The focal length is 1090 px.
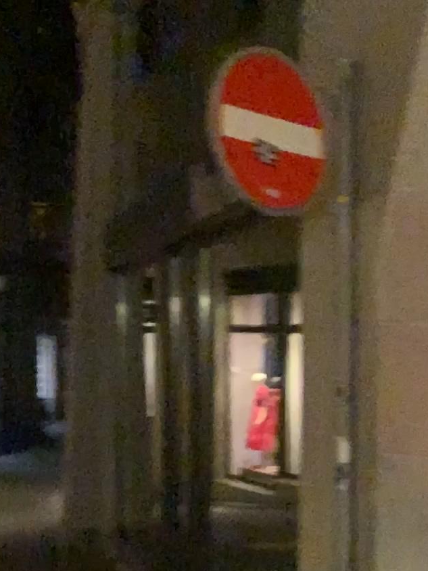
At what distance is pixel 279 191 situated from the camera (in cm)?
362

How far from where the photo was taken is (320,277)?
368 centimetres

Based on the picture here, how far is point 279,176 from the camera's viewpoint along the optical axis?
11.8ft

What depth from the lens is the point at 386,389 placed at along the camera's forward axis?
3.53m
